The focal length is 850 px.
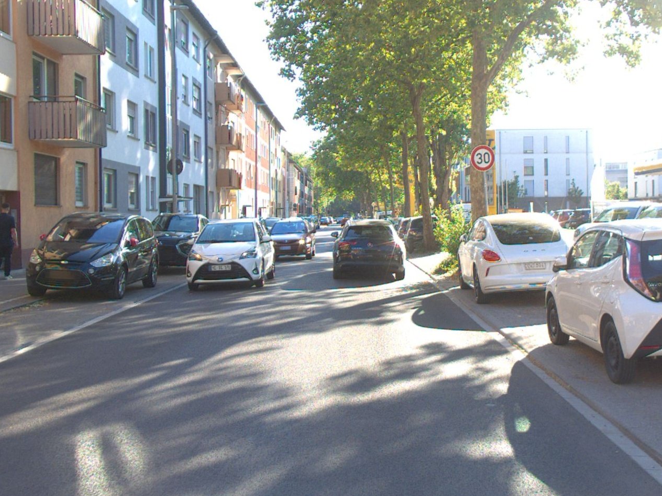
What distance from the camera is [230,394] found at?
7.84 metres

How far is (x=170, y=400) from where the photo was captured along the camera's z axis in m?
7.72

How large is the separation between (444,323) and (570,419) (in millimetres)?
6016

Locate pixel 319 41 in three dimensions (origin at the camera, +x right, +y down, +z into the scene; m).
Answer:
(-0.42, -7.53, 32.11)

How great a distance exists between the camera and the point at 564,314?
389 inches

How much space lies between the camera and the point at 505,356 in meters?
9.82

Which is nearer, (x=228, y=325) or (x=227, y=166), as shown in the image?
(x=228, y=325)

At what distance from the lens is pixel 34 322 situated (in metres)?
14.3

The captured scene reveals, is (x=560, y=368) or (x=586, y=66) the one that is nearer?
(x=560, y=368)

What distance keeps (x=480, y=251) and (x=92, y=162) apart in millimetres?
18705

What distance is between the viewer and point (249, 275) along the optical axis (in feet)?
62.3

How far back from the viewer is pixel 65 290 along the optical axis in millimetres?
16657

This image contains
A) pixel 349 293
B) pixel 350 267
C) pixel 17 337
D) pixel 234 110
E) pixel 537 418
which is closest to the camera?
pixel 537 418

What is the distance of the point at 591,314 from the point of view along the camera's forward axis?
8609mm

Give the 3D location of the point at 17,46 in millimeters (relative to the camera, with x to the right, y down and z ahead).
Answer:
(-8589, -5277, 23502)

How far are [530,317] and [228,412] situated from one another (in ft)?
23.4

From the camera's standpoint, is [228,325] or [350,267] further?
[350,267]

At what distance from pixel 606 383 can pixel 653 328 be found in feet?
2.57

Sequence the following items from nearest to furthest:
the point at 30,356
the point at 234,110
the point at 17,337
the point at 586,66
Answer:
the point at 30,356 < the point at 17,337 < the point at 586,66 < the point at 234,110

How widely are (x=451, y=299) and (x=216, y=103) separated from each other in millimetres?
42098

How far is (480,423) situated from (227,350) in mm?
4579

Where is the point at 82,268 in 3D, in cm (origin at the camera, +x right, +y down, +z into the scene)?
(-481, 37, 1671)

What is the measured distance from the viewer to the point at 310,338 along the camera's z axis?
1120cm
